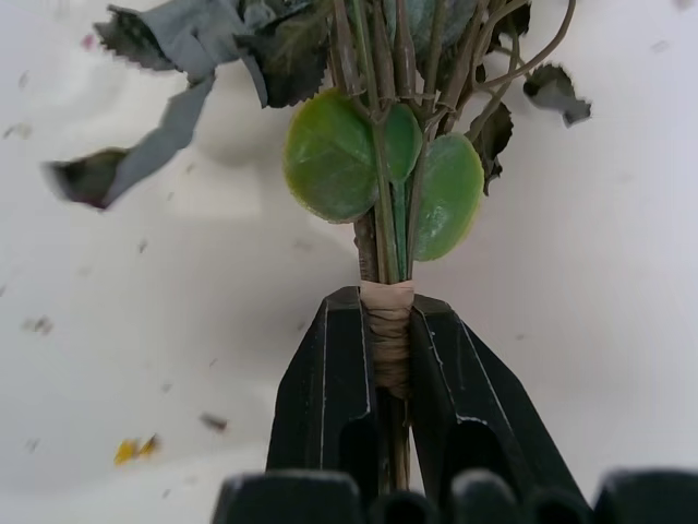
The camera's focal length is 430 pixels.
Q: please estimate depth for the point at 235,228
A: From the lens, the point at 235,228 is about 12.0 centimeters away.
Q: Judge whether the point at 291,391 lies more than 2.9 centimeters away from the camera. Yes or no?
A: yes
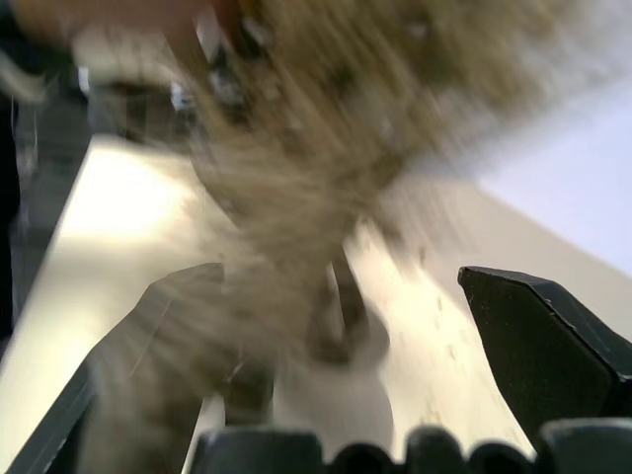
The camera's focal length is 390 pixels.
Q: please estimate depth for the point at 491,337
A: From the lens, the point at 491,337 is about 9.0 centimeters away.
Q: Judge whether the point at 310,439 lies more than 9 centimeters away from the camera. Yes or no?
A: no
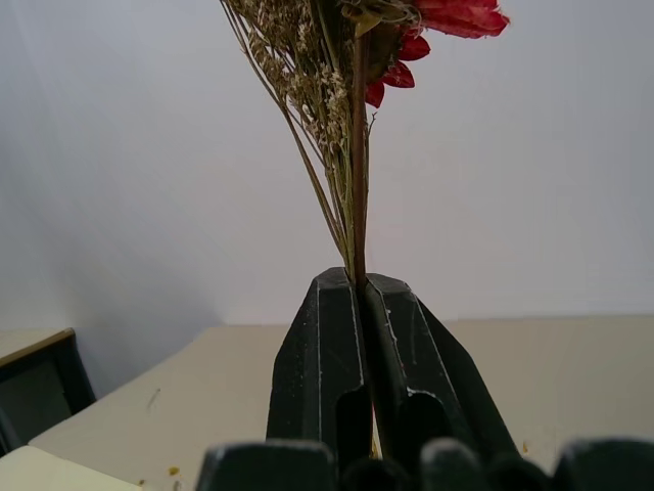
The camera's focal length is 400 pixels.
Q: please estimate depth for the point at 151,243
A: From the lens, the point at 151,243 is about 83.3 centimeters away.
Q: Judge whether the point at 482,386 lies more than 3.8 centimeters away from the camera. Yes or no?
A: yes
